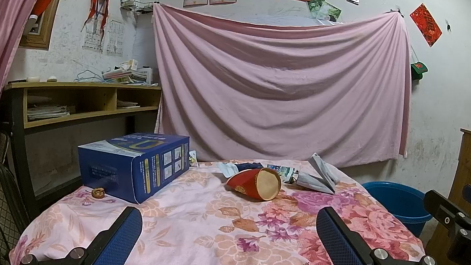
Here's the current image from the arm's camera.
distance from camera to the glossy blue cardboard box:
25.9 centimeters.
the red paper cup range from camera:
30.1 centimeters.
the red paper cup overall length:
9.4 centimeters.
the red paper cup breadth:
4.8 centimeters.
